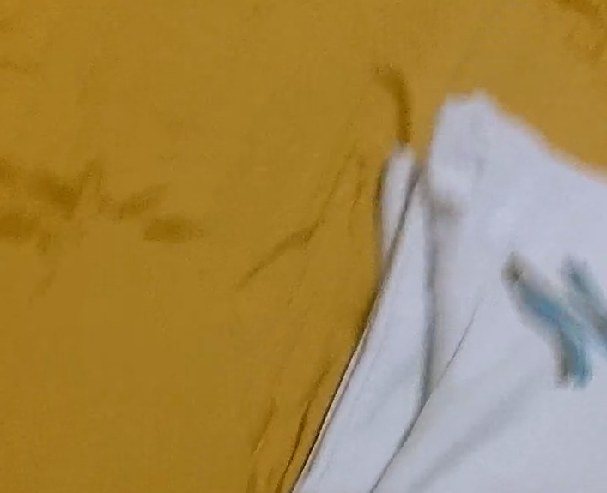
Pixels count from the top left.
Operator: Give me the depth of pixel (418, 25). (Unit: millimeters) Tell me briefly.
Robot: Estimated at 503mm.
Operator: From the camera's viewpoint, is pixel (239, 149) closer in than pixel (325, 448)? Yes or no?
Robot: no
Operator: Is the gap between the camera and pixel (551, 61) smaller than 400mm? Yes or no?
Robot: no
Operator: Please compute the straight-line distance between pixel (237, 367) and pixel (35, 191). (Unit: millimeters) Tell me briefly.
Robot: ~109mm
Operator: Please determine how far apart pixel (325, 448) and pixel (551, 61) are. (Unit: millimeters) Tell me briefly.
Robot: Around 511mm, point to point.
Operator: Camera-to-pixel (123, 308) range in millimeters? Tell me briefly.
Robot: Maybe 220mm.
